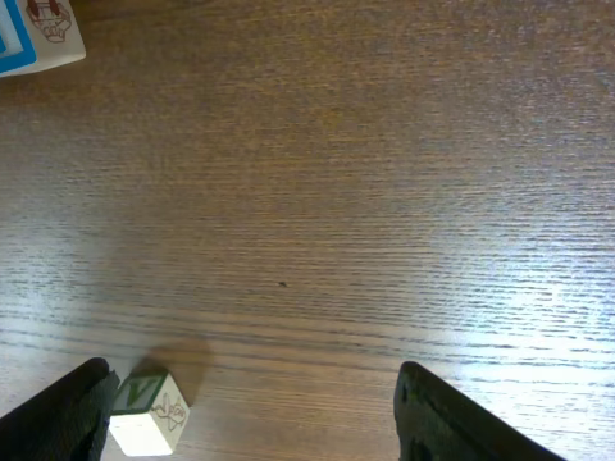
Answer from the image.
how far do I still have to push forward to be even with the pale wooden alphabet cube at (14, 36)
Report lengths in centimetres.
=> about 7.5cm
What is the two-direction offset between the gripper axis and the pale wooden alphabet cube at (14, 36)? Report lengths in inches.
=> 3.0in to the left; 2.9in up
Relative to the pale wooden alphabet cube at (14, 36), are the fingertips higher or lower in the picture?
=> lower
